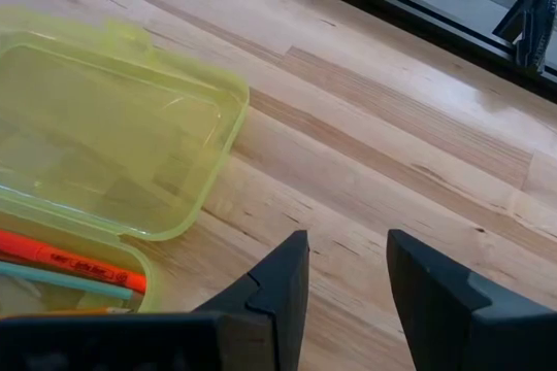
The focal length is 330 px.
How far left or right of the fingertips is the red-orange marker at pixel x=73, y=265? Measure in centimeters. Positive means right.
-17.1

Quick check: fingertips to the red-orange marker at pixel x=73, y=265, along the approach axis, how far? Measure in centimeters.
8.5

